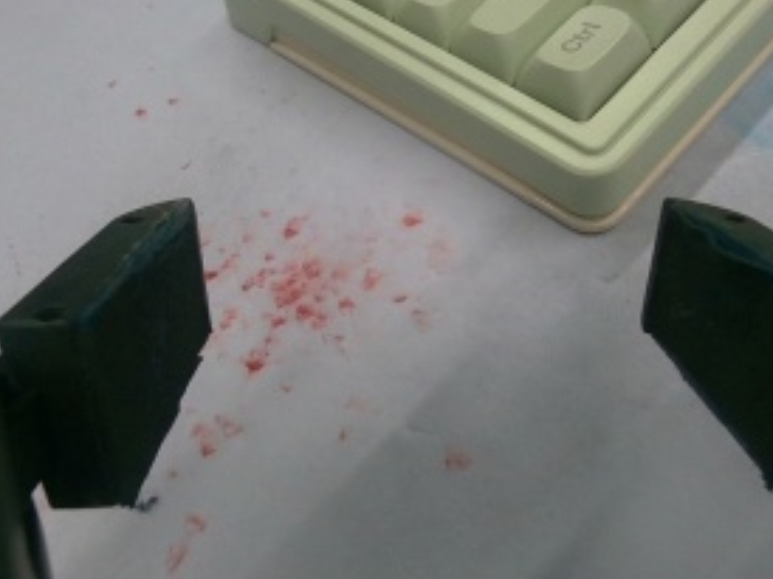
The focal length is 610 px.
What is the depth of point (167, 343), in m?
0.090
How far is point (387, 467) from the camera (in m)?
0.122
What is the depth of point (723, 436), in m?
0.108
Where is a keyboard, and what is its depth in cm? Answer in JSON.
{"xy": [554, 52], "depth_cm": 12.2}
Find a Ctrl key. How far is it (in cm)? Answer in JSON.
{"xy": [591, 55], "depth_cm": 11.9}
